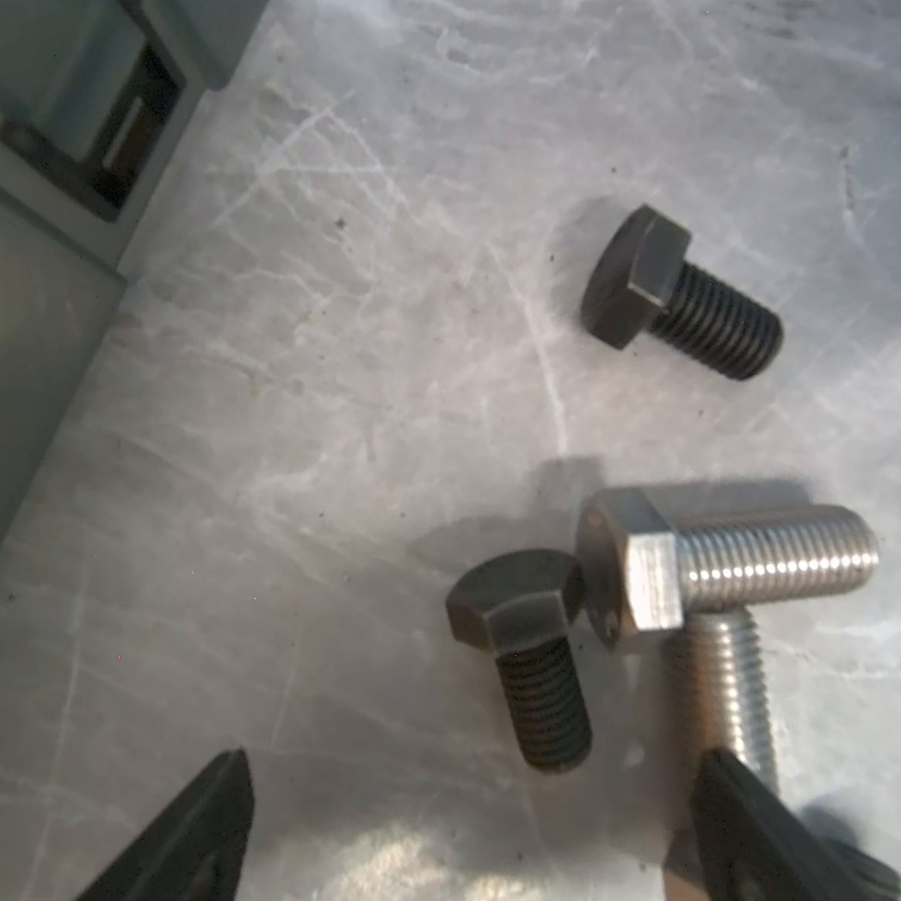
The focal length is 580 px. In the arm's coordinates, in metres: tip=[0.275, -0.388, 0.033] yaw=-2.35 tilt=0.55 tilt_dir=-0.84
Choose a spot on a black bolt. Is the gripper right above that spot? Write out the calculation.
Black bolt: pixel (652, 291)
Where the gripper would land: (466, 745)
Gap right in the picture ≈ 0.029 m
Gap up in the picture ≈ 0.075 m
Picture right, in the arm's axes = (cos(yaw), sin(yaw)) = (cos(-2.35), sin(-2.35)) = (-0.703, -0.711)
Picture up, in the arm's axes = (-sin(yaw), cos(yaw)) = (0.711, -0.703)
Move = gap right × picture right + gap up × picture up = 0.029 × (-0.703, -0.711) + 0.075 × (0.711, -0.703) = (0.033, -0.073) m
Target = tip + move = (0.275, -0.388) + (0.033, -0.073) = (0.308, -0.461) m
Distance to move = √(0.033² + (-0.073)²) = 0.080 m
Lined up (within 0.02 m)? 0.080 ≥ 0.02, so no
